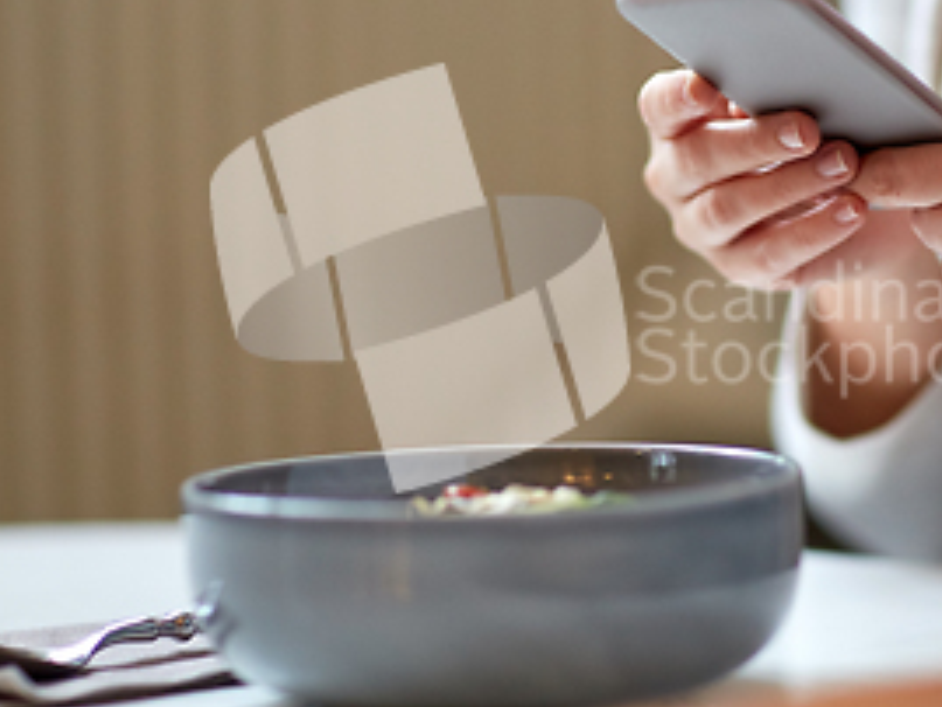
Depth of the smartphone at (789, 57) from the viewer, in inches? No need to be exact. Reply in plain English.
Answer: Seen from the camera, the smartphone at (789, 57) lies at a depth of 23 inches.
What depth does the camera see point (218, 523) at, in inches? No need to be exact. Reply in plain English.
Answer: Point (218, 523) lies at roughly 21 inches from the camera.
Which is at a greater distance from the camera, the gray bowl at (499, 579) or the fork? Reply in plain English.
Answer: For the gray bowl at (499, 579) versus the fork, the deeper object is the fork.
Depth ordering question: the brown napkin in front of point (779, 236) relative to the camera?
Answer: Yes
